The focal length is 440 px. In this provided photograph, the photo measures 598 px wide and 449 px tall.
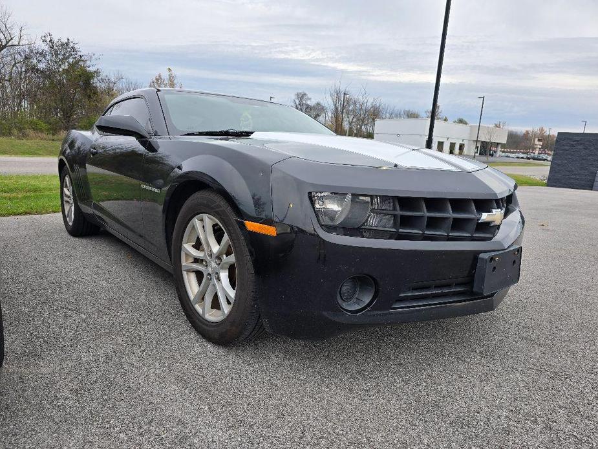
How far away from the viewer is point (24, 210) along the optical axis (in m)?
5.81

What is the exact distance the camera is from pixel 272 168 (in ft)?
6.41

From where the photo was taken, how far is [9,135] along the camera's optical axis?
2538cm

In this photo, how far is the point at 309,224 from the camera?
6.03ft

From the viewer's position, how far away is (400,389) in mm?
2008

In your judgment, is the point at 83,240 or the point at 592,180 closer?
the point at 83,240

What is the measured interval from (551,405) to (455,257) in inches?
30.1

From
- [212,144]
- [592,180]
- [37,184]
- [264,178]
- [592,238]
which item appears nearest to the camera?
[264,178]

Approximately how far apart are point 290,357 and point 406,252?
837 mm

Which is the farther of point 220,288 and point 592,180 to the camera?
point 592,180

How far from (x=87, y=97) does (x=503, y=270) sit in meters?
31.4

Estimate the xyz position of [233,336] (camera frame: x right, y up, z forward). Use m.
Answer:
(-0.33, -0.56, 2.18)

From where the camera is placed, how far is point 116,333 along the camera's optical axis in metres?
2.42

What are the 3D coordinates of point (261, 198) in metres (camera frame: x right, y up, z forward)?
(-0.17, 0.11, 1.95)

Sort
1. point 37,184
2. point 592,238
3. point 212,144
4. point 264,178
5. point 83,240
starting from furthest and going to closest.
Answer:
point 37,184
point 592,238
point 83,240
point 212,144
point 264,178

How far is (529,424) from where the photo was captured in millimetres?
1784

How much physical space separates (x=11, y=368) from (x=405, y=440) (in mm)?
1772

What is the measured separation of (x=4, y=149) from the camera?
19266 millimetres

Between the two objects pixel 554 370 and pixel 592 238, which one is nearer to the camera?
pixel 554 370

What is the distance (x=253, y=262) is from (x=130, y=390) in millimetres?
761

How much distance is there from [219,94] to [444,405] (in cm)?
275

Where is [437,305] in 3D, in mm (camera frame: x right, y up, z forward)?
(649, -380, 2047)

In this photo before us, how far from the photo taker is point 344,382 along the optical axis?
80.6 inches
